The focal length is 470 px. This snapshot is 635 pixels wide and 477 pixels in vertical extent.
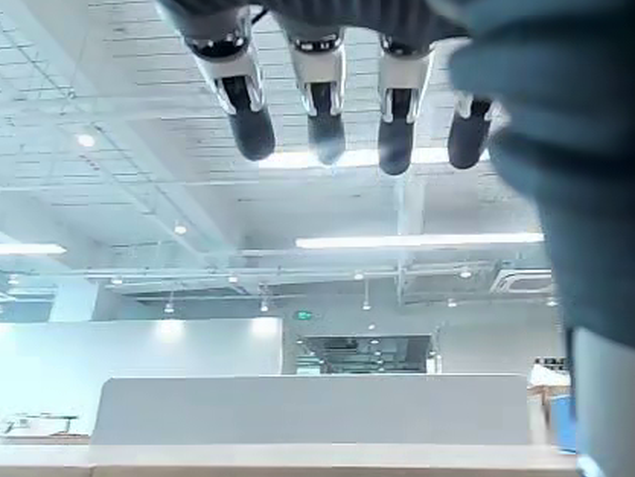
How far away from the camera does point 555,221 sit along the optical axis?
6.4 centimetres

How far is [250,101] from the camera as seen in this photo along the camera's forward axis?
0.614 feet

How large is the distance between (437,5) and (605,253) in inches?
1.60

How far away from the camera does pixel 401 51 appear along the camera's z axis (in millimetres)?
172

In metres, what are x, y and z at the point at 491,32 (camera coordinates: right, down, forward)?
(0.022, -0.026, 0.060)

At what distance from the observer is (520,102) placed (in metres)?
0.060

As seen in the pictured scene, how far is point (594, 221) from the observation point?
0.059 meters

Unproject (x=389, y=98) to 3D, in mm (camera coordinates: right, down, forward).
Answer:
(30, -58, 198)

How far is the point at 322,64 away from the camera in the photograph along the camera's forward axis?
18.3 cm

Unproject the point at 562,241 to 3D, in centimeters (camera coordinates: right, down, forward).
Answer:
(3.4, 0.0, 6.5)

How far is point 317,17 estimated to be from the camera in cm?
10.4

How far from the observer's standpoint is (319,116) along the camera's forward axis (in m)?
0.212

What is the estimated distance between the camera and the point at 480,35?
6.2 centimetres

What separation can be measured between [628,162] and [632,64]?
0.011 meters
